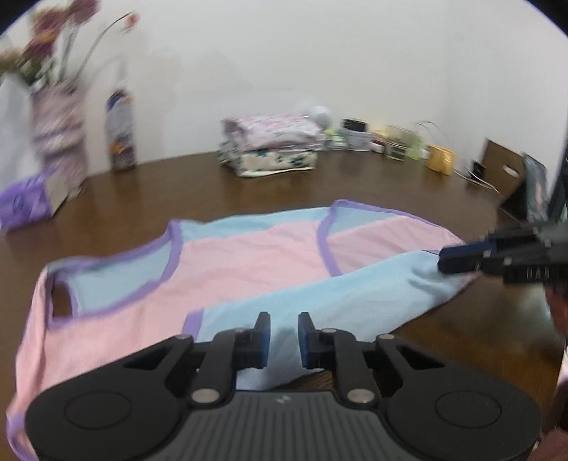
depth at the brown desk at <319, 184>: 47.3 cm
the garment at <220, 269> distance from the brown desk at <319, 184>: 29.6 cm
far object the garment at <220, 269> vs the spot at pixel <306, 56>: The spot at pixel <306, 56>
camera-nearest of the spot at pixel <150, 123> and the spot at pixel <325, 123>: The spot at pixel <150, 123>
farther from camera (the spot at pixel <487, 111> vs the spot at pixel <501, 287>): The spot at pixel <487, 111>
